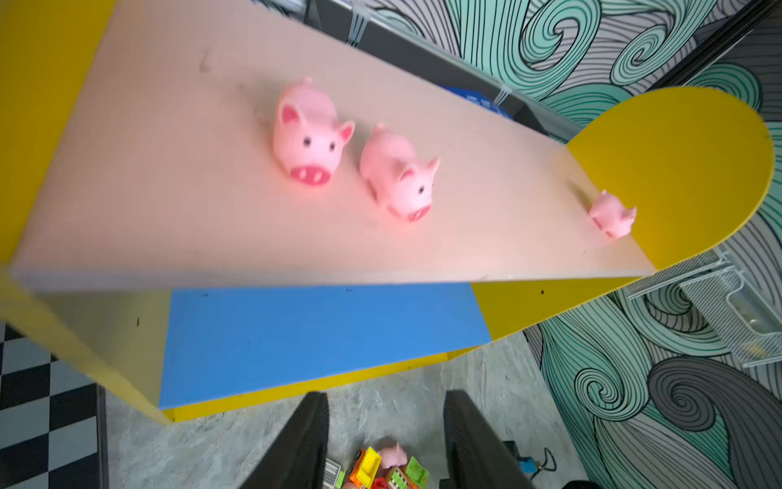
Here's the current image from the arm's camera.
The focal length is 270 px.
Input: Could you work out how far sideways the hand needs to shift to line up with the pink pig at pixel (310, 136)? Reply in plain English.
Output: Best guess: 0.03 meters to the left.
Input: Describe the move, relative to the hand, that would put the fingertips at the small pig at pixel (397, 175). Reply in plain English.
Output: The small pig at pixel (397, 175) is 0.01 meters to the right, 0.06 meters up and 0.07 meters forward.
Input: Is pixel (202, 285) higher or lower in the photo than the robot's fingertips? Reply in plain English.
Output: In the photo, pixel (202, 285) appears higher than the robot's fingertips.
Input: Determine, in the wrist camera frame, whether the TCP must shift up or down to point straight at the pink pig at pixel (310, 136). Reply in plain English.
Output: That's a move up.
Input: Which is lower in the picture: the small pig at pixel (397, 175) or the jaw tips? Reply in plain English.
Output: The jaw tips are lower in the picture.
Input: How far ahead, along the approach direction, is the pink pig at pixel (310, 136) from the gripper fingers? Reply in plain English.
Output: 0.06 meters.
